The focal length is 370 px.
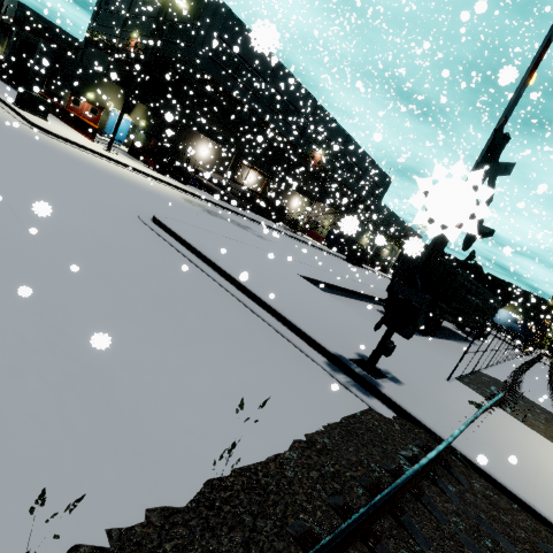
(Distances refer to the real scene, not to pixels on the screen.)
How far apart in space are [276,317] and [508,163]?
5.66m

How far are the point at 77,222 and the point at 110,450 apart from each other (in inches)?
269

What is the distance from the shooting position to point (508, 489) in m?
5.12

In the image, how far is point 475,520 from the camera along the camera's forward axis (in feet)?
13.8

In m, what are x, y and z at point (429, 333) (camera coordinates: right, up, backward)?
(8.67, -3.27, -19.88)

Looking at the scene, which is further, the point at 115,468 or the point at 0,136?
the point at 0,136

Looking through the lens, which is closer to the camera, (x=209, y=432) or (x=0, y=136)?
(x=209, y=432)

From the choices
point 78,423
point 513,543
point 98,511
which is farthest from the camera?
point 513,543

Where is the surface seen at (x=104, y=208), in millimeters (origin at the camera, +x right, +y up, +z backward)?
(-4833, 1880, -11089)

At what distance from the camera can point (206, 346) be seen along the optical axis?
225 inches

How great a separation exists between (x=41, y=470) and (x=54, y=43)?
8672 cm

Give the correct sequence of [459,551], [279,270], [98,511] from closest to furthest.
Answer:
[98,511] → [459,551] → [279,270]

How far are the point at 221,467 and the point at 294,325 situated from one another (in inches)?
189

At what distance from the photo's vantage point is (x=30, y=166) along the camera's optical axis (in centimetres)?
1177

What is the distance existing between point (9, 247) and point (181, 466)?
4.60m

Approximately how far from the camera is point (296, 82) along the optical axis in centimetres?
4251

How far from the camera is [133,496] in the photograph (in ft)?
9.13

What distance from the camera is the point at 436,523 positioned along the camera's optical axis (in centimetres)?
382

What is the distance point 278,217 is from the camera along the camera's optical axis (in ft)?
125

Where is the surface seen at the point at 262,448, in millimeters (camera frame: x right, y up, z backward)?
(-139, -1897, -3942)

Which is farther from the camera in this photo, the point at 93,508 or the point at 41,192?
the point at 41,192

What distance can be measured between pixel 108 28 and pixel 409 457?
5602cm

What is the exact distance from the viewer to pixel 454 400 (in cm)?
828
